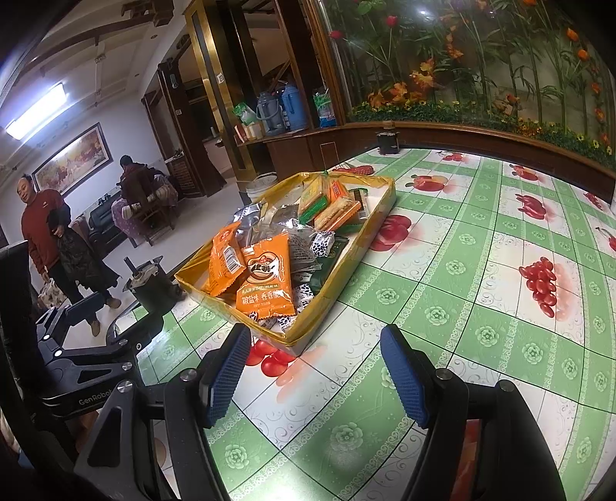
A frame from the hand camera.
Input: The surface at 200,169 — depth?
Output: 129.0 inches.
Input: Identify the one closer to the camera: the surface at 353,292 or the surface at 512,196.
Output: The surface at 353,292.
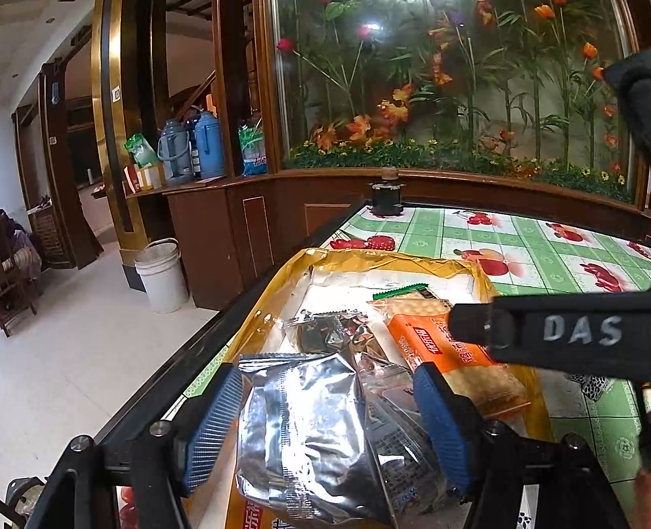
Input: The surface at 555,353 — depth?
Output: 2.1 inches.
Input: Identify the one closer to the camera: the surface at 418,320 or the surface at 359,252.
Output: The surface at 418,320.
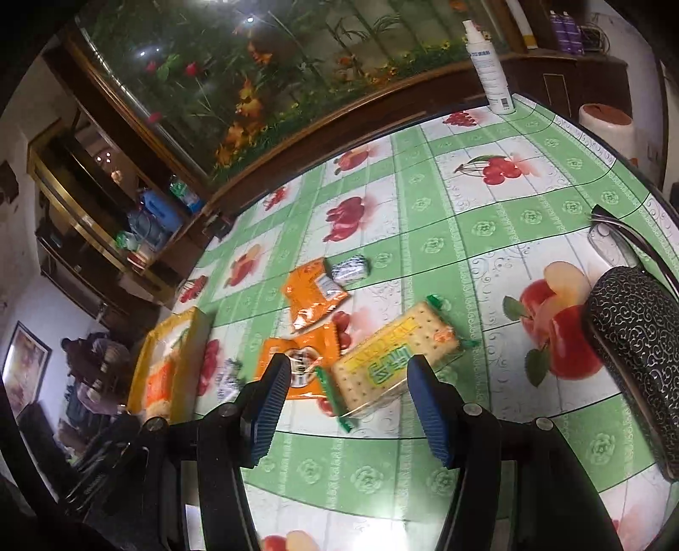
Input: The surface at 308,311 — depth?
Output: 9.8 inches.
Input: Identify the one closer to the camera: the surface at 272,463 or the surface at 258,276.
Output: The surface at 272,463.
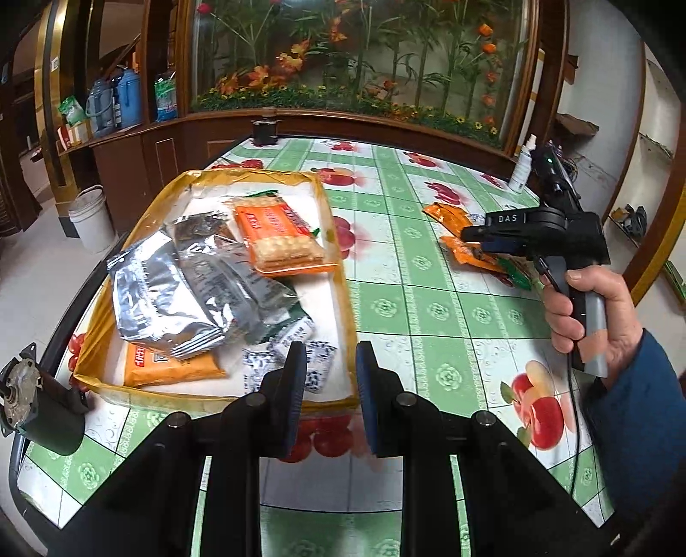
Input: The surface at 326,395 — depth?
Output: 6.3 inches.
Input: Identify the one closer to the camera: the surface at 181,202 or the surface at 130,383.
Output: The surface at 130,383.
